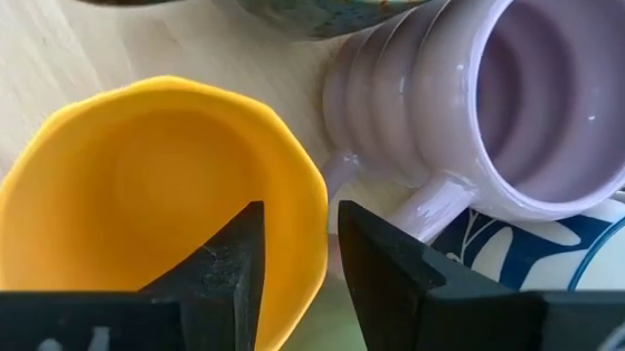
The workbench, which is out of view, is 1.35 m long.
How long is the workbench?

1.35 m

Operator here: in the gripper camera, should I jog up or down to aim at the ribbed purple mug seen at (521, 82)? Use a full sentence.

To face the ribbed purple mug seen at (521, 82) head-on, the arm should shift in its camera frame up.

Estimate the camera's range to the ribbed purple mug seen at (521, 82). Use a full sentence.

In camera coordinates, the ribbed purple mug seen at (521, 82) has a depth of 15.4 centimetres.

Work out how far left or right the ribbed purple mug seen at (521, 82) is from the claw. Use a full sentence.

The lateral shift required before the jaws line up with the ribbed purple mug seen at (521, 82) is 9.6 centimetres right.

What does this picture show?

A black gripper is reaching toward a yellow-orange container and a glossy light purple mug, with a blue and white patterned item and other dishware partly in view on a light wood surface.

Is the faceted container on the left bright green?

No, it's yellow-orange.

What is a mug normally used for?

Drinking beverages such as coffee or tea.

